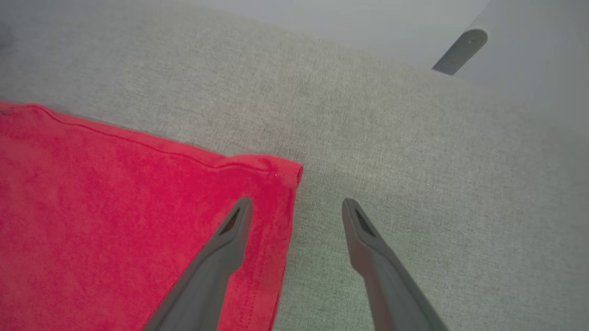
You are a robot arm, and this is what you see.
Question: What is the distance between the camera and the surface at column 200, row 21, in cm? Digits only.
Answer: 21.7

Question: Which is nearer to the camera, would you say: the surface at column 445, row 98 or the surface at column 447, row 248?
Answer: surface at column 447, row 248

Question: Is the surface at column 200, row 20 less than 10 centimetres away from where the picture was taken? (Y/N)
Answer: N.

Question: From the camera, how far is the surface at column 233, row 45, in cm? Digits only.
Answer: 20.8

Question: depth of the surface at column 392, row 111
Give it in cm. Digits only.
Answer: 20.0

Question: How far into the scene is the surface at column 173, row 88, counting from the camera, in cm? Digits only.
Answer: 18.3

